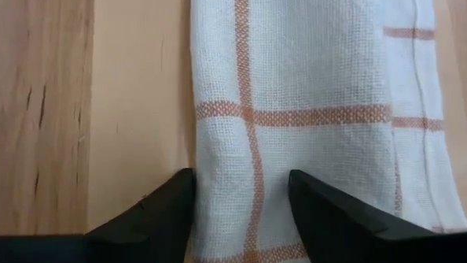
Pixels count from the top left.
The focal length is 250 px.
Is the hem located left or right of the gripper in the camera view? Answer: right
Going by the image alone, is the cloth at x=241, y=177 on the right or the left of the hem? Answer: left
Considering only up and down in the image, which one takes the gripper away from the hem? Answer: down
Considering only the image's vertical axis, to reach the cloth at x=241, y=177, which way does the hem need to move? Answer: down
